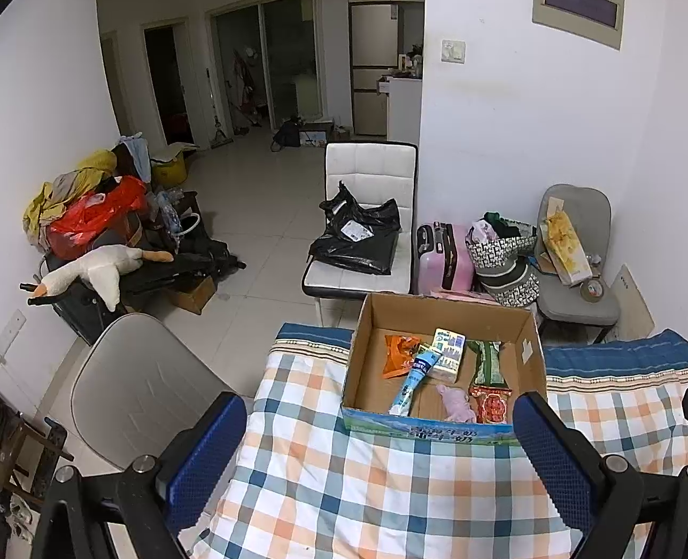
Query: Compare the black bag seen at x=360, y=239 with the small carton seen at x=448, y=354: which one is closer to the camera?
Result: The small carton.
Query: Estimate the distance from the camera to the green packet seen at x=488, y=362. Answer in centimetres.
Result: 56.4 cm.
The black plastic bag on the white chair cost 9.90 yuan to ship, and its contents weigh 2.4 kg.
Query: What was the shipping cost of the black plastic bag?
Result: 9.90 yuan
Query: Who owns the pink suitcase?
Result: I can't tell from the photo who owns the suitcase.
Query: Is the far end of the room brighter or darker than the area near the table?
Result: Darker
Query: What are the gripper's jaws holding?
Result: Nothing
